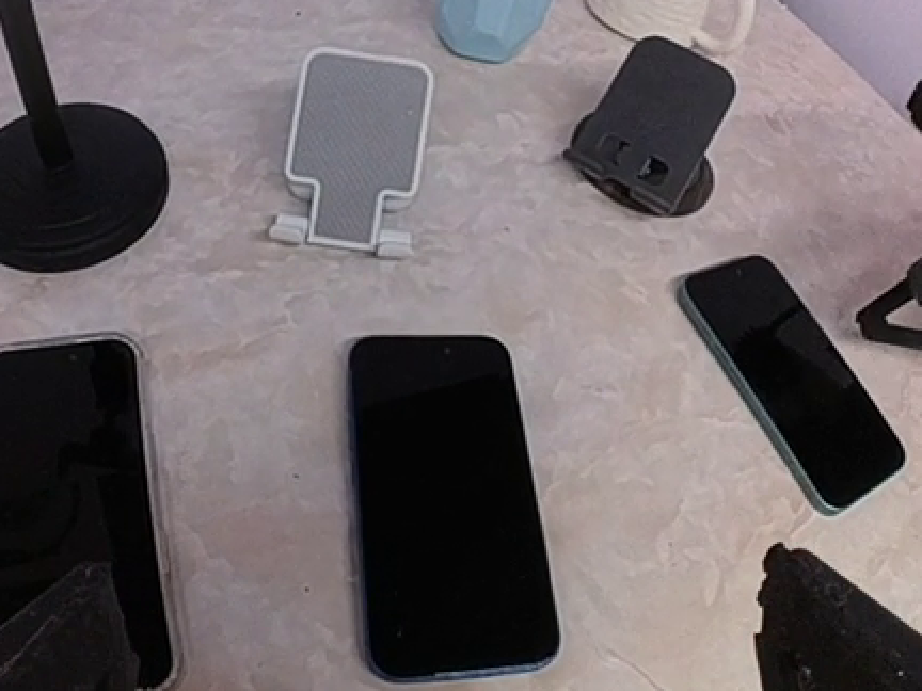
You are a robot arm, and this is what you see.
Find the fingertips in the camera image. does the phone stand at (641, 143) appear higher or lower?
higher
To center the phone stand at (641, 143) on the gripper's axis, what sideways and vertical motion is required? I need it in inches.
right: 4.7 inches and down: 1.9 inches
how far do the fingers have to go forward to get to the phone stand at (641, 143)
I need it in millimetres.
about 336 millimetres
